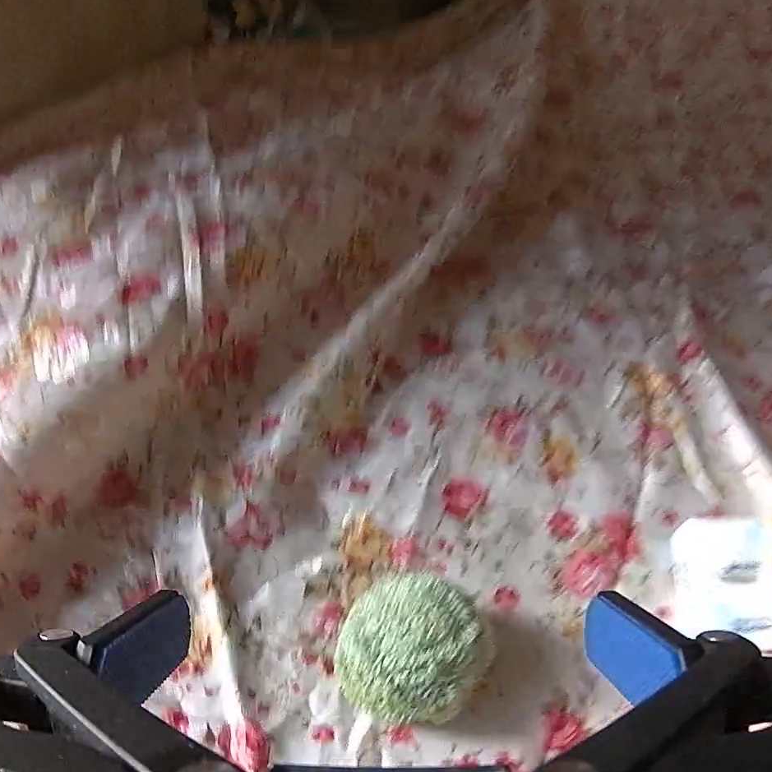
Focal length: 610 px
measured depth of the beige wall panel - 40.5 cm
closest between the floral bedspread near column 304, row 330 and the green fuzzy ball - The green fuzzy ball
the green fuzzy ball_width - 5.9 cm
the beige wall panel near column 74, row 17 distance from the floral bedspread - 41.0 cm
